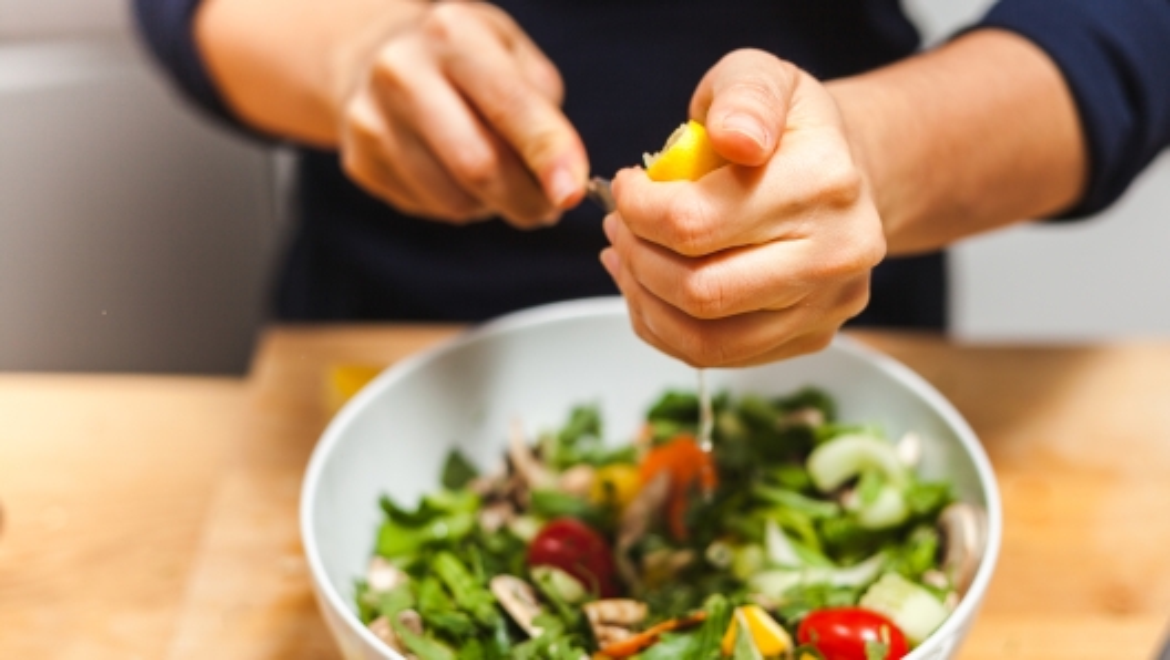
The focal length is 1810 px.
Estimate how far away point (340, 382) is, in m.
0.880
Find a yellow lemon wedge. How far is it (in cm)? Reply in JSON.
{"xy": [683, 156], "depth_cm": 56.8}
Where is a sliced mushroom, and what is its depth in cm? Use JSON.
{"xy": [639, 523], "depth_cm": 74.0}
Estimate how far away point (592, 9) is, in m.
0.870
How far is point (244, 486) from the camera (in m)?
0.817
